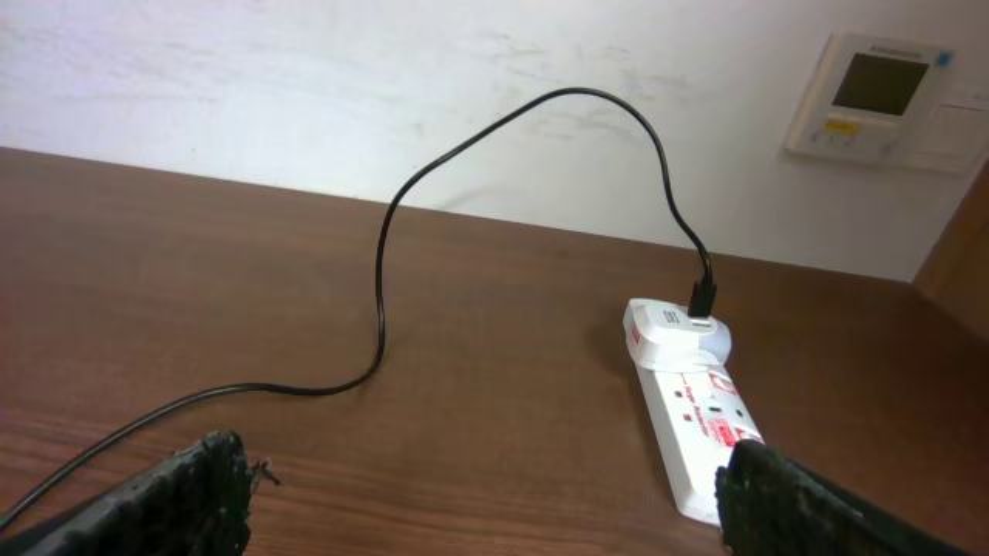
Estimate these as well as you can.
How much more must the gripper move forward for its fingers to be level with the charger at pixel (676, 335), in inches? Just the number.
9.3
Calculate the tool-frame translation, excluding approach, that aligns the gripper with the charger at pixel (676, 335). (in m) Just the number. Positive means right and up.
[0.131, -0.115]
